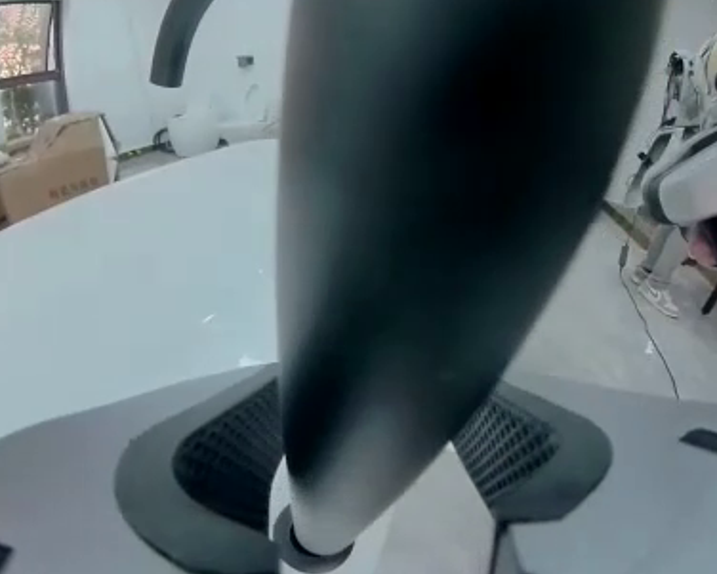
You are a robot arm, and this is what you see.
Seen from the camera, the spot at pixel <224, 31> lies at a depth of 227.6 cm.
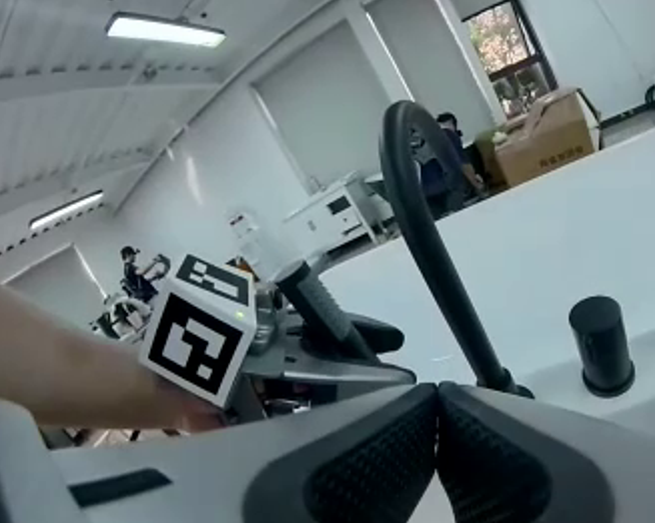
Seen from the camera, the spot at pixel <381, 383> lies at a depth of 22.5 cm.
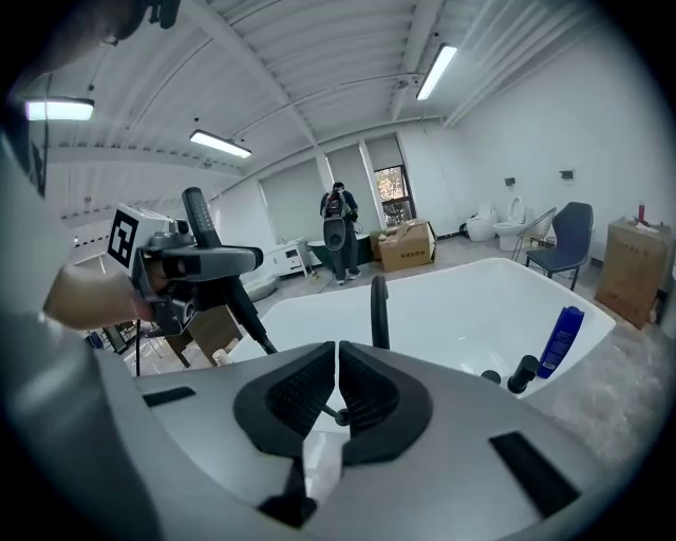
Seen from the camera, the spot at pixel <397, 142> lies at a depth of 285.9 cm.
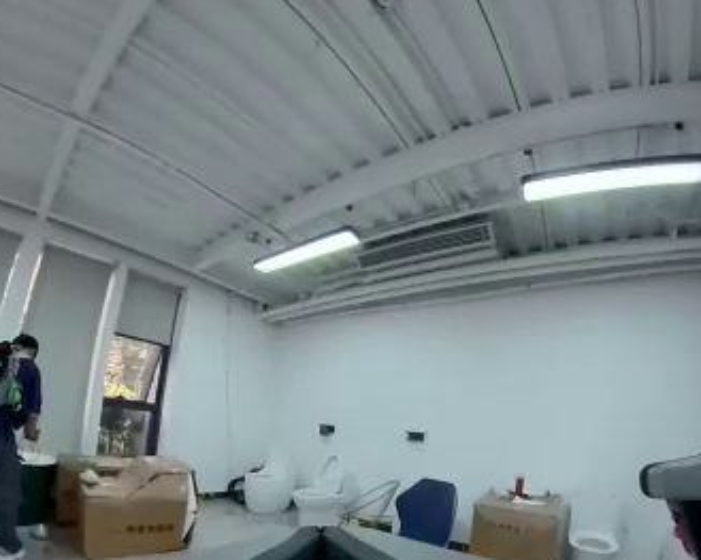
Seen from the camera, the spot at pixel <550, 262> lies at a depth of 250.8 cm.
